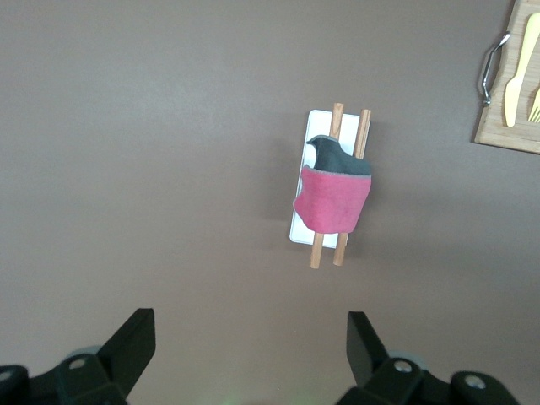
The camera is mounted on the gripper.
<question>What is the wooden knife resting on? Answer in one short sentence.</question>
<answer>The wooden knife is resting on a wooden board with a metal handle.</answer>
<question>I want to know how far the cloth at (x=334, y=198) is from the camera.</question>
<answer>18.3 inches</answer>
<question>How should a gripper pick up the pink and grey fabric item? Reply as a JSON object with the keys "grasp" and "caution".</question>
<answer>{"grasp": "pinch a loose edge of the fabric and lift slowly", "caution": "avoid catching the wooden sticks underneath"}</answer>
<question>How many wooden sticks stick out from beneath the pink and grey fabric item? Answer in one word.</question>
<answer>Two</answer>
